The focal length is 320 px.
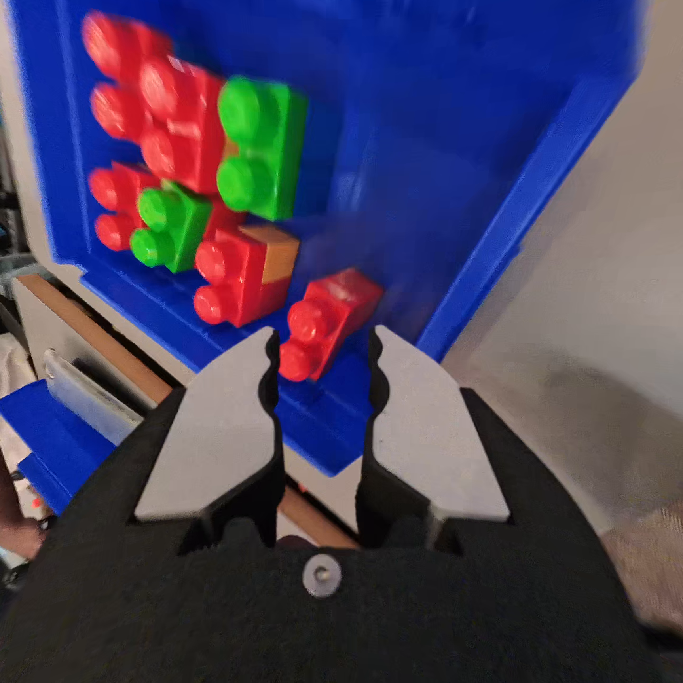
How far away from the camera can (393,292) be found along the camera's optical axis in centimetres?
23.2

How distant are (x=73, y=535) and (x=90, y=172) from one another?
283mm

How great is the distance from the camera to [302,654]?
0.040 meters

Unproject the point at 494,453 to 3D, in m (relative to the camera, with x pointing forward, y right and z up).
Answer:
(0.074, 0.035, -0.026)

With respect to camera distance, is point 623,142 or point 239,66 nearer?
point 623,142

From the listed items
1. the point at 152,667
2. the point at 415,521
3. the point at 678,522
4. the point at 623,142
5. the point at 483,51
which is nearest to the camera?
the point at 152,667

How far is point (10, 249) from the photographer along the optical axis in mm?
2083

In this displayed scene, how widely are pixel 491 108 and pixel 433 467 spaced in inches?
7.43

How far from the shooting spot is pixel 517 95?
0.532 feet

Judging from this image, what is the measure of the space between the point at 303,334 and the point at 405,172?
119 millimetres

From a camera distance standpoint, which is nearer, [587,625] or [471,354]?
[587,625]

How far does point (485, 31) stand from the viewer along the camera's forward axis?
119 mm

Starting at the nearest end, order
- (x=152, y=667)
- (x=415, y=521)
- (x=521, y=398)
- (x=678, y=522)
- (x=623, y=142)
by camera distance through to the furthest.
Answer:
(x=152, y=667) → (x=415, y=521) → (x=623, y=142) → (x=521, y=398) → (x=678, y=522)

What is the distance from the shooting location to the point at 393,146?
7.92 inches

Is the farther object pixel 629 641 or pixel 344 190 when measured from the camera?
pixel 344 190

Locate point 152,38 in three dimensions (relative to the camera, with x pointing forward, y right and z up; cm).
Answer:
(19.1, -11.2, 17.8)

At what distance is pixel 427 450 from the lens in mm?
74

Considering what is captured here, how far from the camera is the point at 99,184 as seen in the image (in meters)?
0.225

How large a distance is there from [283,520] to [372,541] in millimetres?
142

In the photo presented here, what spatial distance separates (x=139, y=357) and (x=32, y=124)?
1.085ft

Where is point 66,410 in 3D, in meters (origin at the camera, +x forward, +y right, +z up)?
(0.510, -0.462, -0.117)

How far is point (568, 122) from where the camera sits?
0.413ft
